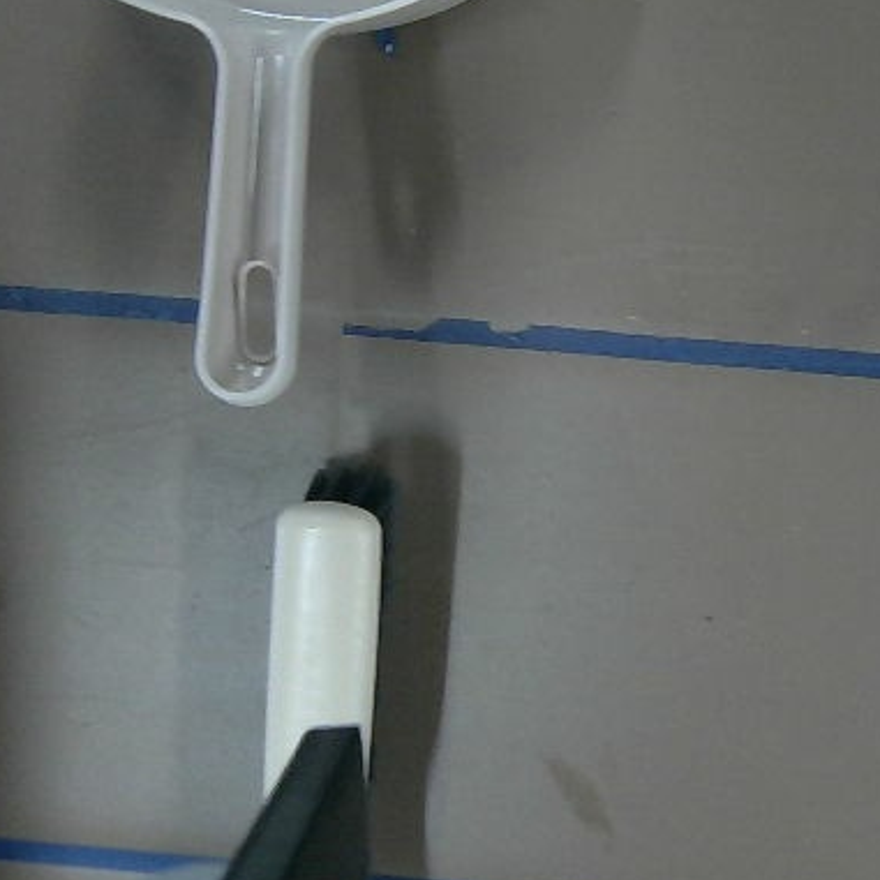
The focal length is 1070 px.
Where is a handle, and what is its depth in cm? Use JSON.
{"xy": [262, 109], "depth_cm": 36.7}
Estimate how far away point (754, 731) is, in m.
0.446
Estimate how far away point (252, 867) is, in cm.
11.1
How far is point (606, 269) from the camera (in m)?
0.430
